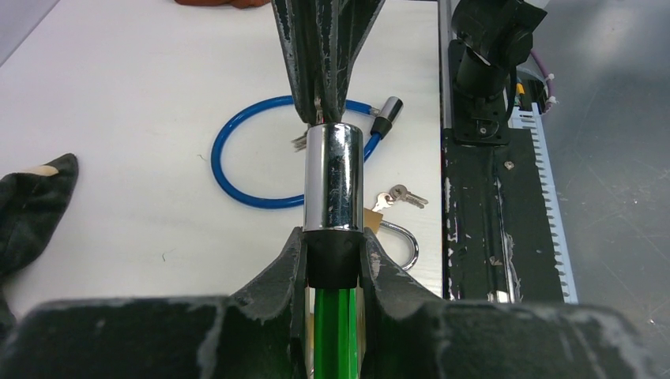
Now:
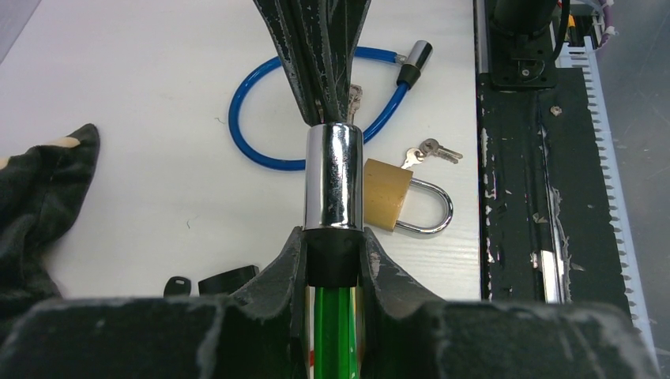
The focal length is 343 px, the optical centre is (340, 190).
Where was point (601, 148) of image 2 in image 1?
[547, 200]
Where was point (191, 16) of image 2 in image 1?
[181, 58]
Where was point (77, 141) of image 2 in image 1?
[55, 170]
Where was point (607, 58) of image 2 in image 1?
[550, 123]
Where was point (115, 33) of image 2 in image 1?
[104, 69]
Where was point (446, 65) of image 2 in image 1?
[414, 120]
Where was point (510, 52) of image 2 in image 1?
[470, 112]
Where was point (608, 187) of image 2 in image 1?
[553, 234]
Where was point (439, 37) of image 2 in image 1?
[409, 95]
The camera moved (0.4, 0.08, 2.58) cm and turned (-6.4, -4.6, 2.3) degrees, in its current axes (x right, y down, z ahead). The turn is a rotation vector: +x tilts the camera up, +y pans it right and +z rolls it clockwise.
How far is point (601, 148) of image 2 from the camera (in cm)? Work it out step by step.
Same point in image 1: (547, 200)
Lens distortion: small
Without the rotation = (547, 200) rotated by (6.4, 4.6, -2.3) degrees = (587, 152)
Shift in x = 587 − 601 = -14 px
Pixels from centre = 587 − 340 = 247 px
Depth = (focal length × move right − pixels from centre × move ahead) ÷ shift = (343 × 0.4 − 247 × 2.58) ÷ (-14) = (137.2 − 637.26) ÷ (-14) = -500.06 ÷ (-14) = 35.7 cm
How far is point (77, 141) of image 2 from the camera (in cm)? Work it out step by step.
Same point in image 1: (55, 170)
Lens distortion: small
Without the rotation = (55, 170) rotated by (6.4, 4.6, -2.3) degrees = (95, 144)
Shift in x = 95 − 77 = 18 px
Pixels from centre = 95 − 340 = -245 px
Depth = (focal length × move right − pixels from centre × move ahead) ÷ shift = (343 × 0.4 − (-245) × 2.58) ÷ 18 = (137.2 − (-632.1)) ÷ 18 = 769.3 ÷ 18 = 42.7 cm
